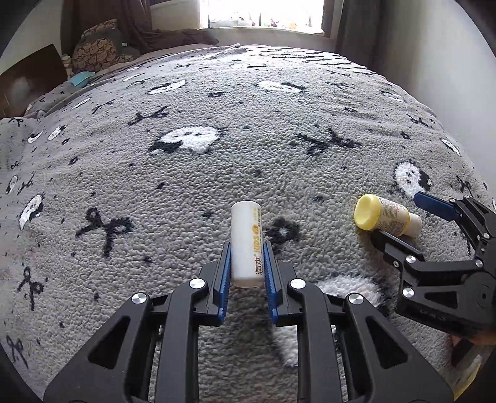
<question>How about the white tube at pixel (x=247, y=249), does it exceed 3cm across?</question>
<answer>no</answer>
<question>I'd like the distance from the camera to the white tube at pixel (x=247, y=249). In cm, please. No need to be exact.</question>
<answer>10cm</answer>
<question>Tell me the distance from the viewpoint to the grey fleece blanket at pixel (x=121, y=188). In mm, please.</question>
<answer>182mm</answer>
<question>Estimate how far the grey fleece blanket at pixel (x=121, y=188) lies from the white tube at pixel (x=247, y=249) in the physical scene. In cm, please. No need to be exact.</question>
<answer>17cm</answer>
